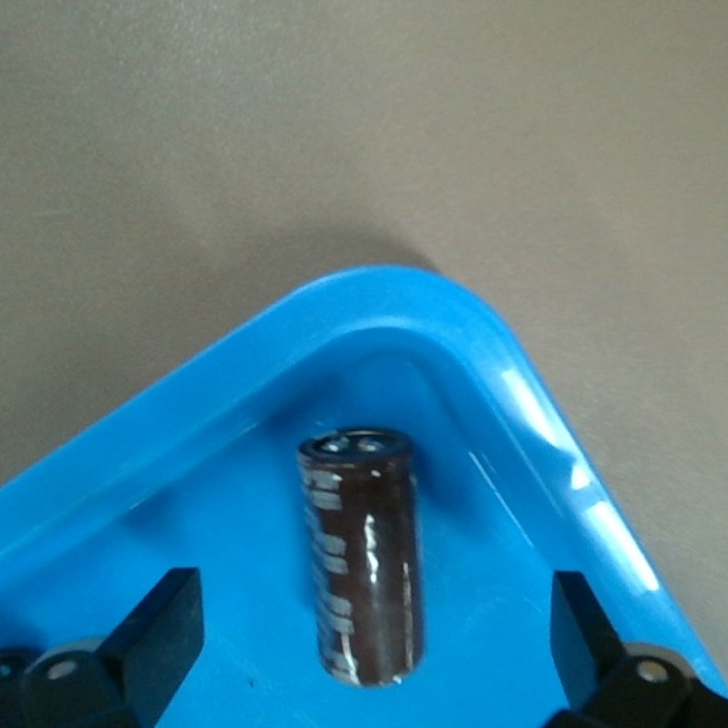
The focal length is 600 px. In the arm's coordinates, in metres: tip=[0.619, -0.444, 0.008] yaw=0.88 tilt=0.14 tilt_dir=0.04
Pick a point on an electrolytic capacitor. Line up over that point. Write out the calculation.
Electrolytic capacitor: pixel (364, 557)
Going straight down, the gripper lands at: (376, 604)
Gap right in the picture ≈ -0.003 m
Gap up in the picture ≈ 0.022 m
Picture right, in the arm's axes = (cos(yaw), sin(yaw)) = (cos(0.88), sin(0.88)) = (0.637, 0.771)
Picture up, in the arm's axes = (-sin(yaw), cos(yaw)) = (-0.771, 0.637)
Move = gap right · picture right + gap up · picture up = -0.003 · (0.637, 0.771) + 0.022 · (-0.771, 0.637) = (-0.019, 0.012) m
Goal = tip + move = (0.619, -0.444) + (-0.019, 0.012) = (0.600, -0.432) m
Length of the move = √((-0.019)² + 0.012²) = 0.022 m
Already lined up (within 0.02 m)? 0.022 ≥ 0.02, so no
